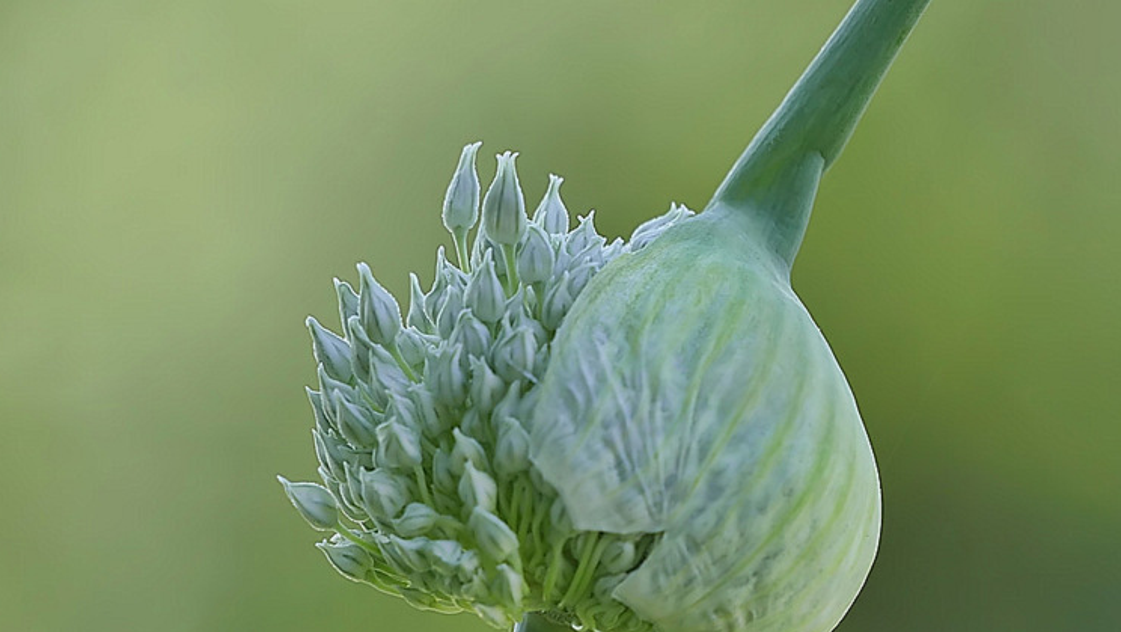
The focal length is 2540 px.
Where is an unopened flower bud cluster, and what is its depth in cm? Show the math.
Pixel: (466, 420)
Edge pixels: (458, 608), (472, 144)
Span in pixels = √((472 − 458)² + (608 − 144)²) = 464 px
Physical span ≈ 5.6 cm
Distance from the camera = focal length × physical span / span in pixels = 2540 × 5.6 / 464 = 30.7 cm
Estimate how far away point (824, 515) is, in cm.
30.7
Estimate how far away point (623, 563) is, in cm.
30.5
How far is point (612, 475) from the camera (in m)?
0.300
